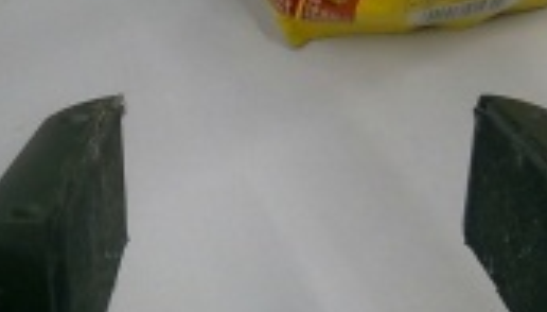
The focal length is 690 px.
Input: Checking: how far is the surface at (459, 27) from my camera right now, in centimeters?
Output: 22.0 cm.
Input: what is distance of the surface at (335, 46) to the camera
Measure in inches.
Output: 8.9 in.
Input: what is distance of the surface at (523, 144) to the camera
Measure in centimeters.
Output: 8.5 cm.
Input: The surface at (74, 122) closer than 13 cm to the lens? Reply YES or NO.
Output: YES.
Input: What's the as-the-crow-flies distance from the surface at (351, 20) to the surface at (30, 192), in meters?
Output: 0.148 m.
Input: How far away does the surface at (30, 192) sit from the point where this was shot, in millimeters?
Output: 73 mm.
